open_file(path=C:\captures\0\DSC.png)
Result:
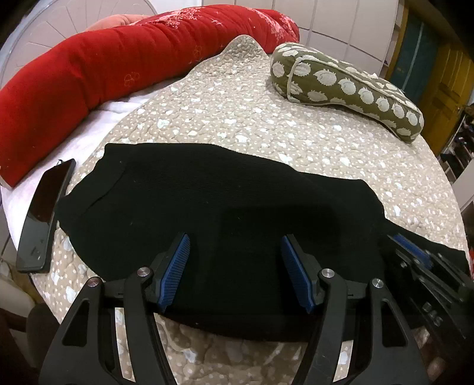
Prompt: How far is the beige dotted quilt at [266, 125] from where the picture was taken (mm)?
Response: Its depth is about 245 mm.

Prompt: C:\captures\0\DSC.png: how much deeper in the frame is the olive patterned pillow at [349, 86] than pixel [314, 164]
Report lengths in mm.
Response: The olive patterned pillow at [349, 86] is 49 mm farther back.

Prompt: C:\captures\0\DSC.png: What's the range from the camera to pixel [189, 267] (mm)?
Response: I'd estimate 110 mm.

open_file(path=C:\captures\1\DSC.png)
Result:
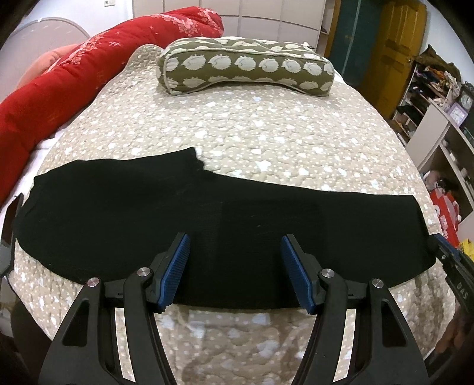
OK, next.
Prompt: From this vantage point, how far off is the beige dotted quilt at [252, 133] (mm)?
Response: 250 mm.

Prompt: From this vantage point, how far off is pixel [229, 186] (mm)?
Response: Depth: 164 mm.

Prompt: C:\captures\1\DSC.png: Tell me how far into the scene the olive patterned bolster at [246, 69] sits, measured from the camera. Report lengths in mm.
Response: Maybe 303 mm.

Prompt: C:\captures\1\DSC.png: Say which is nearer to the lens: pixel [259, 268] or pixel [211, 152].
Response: Pixel [259, 268] is closest.

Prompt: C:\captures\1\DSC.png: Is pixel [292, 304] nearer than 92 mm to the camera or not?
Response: no

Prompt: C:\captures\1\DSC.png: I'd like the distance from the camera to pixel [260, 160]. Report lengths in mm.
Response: 217 mm, roughly.

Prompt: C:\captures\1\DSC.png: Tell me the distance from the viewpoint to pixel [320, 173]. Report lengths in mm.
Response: It's about 211 mm away.

